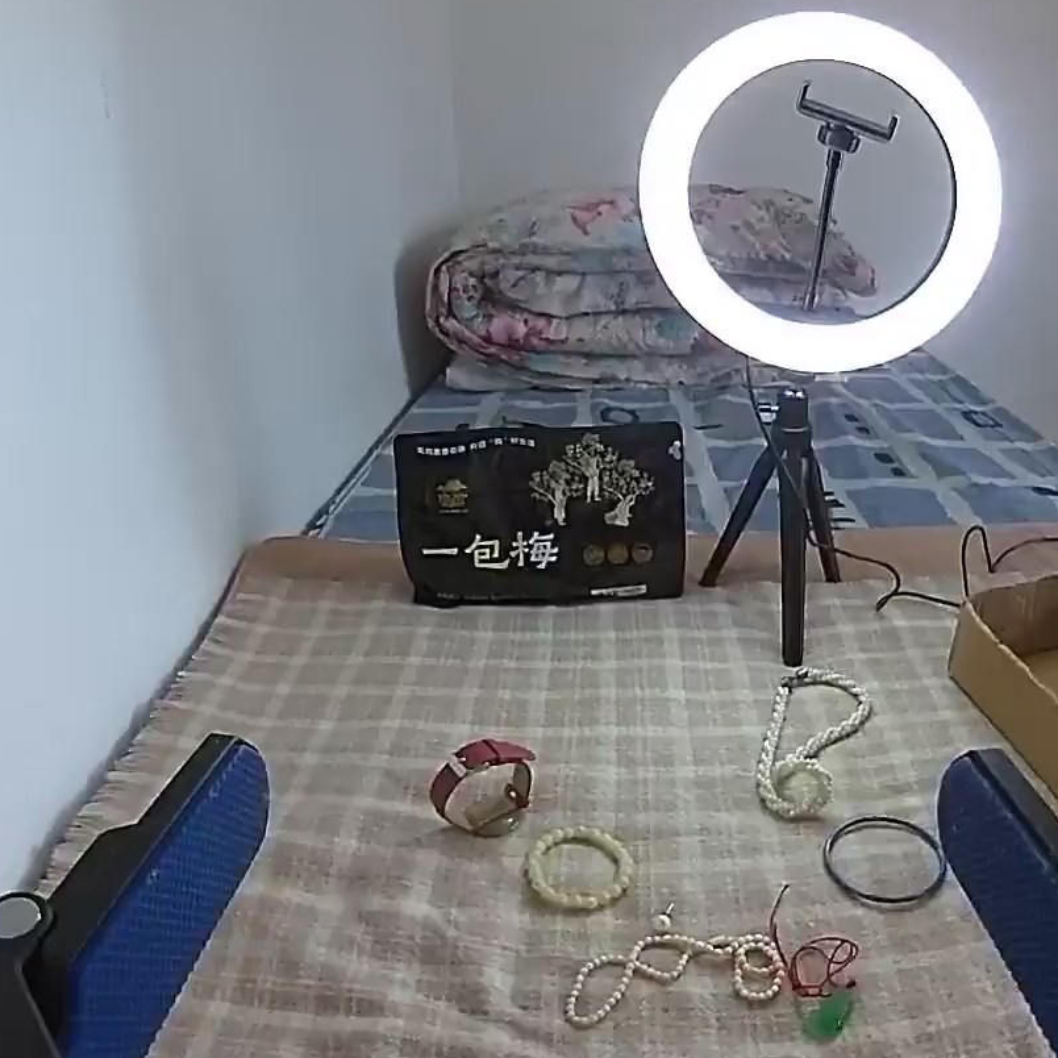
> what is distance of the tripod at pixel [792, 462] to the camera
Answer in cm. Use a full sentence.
Looking through the camera, the tripod at pixel [792, 462] is about 60.2 cm away.
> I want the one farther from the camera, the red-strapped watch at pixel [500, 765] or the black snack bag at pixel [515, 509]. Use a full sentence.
Between the red-strapped watch at pixel [500, 765] and the black snack bag at pixel [515, 509], the greater distance from the camera belongs to the black snack bag.
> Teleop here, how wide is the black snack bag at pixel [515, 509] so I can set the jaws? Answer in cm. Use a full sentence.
The width across the black snack bag at pixel [515, 509] works out to 14.4 cm.
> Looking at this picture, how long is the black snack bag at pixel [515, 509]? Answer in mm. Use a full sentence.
The physical length of the black snack bag at pixel [515, 509] comes to roughly 233 mm.
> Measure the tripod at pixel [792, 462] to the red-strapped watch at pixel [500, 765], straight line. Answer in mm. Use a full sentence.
The Euclidean distance from the tripod at pixel [792, 462] to the red-strapped watch at pixel [500, 765] measures 318 mm.
